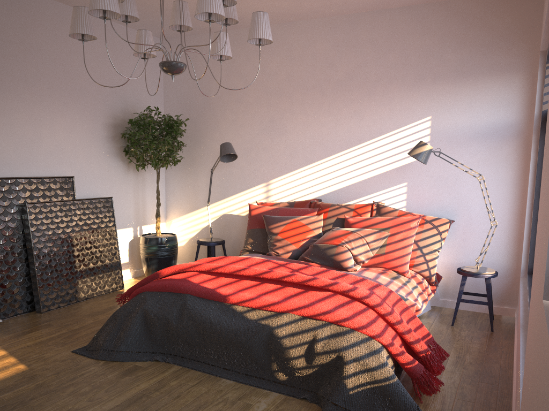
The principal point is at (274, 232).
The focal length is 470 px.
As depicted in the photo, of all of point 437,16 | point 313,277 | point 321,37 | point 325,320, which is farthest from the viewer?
point 321,37

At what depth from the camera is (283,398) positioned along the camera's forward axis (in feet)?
9.26

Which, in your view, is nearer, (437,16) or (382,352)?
(382,352)

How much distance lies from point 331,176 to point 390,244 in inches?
49.8

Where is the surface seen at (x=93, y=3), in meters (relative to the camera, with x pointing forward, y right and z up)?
(2.39, -0.91, 1.15)

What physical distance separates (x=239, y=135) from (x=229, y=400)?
11.5 ft

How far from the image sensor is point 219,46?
3.34 meters

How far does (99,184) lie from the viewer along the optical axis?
17.0 ft

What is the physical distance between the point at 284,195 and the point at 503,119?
2322 mm

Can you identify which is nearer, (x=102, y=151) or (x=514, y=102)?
(x=514, y=102)

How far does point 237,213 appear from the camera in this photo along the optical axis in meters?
5.71

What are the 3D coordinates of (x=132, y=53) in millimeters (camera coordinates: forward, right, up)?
(5484, -1638, 2058)

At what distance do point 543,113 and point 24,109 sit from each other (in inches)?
179

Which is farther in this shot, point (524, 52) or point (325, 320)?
point (524, 52)

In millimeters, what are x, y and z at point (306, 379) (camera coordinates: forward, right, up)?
(2854, 192, -892)

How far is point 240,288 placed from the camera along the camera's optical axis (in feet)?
10.9

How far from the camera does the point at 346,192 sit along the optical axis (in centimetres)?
505

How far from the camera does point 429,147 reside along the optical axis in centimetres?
408

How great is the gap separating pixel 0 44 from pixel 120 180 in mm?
1807

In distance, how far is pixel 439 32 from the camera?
4452 millimetres

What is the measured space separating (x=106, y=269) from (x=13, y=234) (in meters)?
1.05

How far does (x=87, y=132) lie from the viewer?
5.00 metres

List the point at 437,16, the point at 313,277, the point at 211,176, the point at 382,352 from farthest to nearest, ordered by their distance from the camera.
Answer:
the point at 211,176, the point at 437,16, the point at 313,277, the point at 382,352
